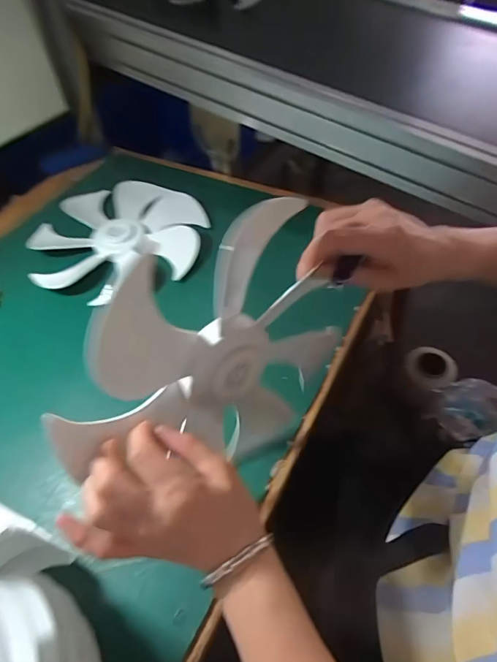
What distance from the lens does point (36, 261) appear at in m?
0.636

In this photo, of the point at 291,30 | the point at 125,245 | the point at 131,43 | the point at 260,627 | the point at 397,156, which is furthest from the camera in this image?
the point at 291,30

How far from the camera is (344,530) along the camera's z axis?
1.404 ft

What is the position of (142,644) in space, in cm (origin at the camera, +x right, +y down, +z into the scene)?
(-9.2, 27.0, 35.3)

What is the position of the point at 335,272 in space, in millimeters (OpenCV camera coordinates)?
(70, -47, 327)

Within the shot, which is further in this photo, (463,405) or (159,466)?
(463,405)

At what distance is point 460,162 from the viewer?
1.755ft

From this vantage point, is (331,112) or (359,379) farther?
(359,379)

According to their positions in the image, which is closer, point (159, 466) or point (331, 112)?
point (159, 466)

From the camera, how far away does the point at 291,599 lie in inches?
10.45

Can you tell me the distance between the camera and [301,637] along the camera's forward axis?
0.254 meters

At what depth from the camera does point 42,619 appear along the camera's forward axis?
10.31 inches

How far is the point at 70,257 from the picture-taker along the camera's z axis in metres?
0.651

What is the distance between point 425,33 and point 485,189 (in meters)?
0.482

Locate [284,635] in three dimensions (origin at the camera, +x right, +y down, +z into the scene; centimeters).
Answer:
(2.2, 18.6, 25.0)

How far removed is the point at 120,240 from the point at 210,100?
281mm

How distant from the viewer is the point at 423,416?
1.131 metres

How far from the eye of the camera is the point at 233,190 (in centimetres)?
75.4

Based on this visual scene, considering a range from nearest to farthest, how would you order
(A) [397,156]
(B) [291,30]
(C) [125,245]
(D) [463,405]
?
(A) [397,156] < (C) [125,245] < (B) [291,30] < (D) [463,405]

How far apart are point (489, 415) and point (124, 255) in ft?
3.343

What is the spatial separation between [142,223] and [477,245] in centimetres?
51.1

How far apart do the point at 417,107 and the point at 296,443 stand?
0.869 metres

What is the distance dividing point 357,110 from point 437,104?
1.637ft
